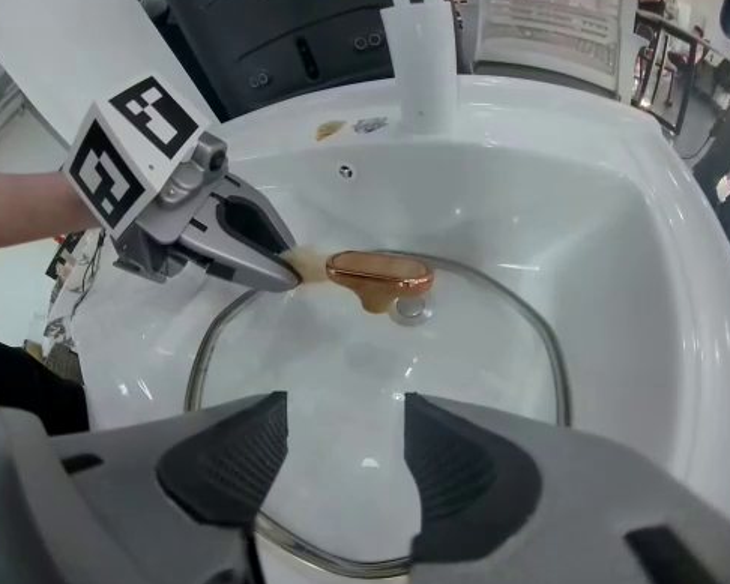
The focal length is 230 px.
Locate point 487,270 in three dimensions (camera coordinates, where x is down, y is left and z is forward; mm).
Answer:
(-25, -150, 260)

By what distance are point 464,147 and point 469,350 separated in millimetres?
210

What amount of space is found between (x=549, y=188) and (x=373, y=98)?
21.8 cm

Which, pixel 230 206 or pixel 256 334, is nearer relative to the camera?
pixel 230 206

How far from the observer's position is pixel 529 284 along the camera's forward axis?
23.3 cm

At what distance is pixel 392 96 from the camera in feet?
0.695

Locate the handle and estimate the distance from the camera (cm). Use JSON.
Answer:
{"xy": [377, 273], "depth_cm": 14.4}

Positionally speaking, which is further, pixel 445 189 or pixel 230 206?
pixel 445 189

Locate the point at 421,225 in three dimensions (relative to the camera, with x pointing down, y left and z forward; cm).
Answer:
(-8.0, -6.9, 26.5)

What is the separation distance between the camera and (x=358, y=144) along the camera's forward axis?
210 millimetres

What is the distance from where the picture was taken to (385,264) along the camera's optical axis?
0.151 metres

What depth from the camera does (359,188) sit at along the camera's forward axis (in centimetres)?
25.3

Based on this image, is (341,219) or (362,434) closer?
(362,434)

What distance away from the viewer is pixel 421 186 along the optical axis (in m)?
0.223

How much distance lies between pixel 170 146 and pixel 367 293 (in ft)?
0.531

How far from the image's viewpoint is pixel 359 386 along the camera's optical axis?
0.854 ft

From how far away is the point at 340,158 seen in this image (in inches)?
9.05

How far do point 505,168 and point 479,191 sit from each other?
1.33 inches
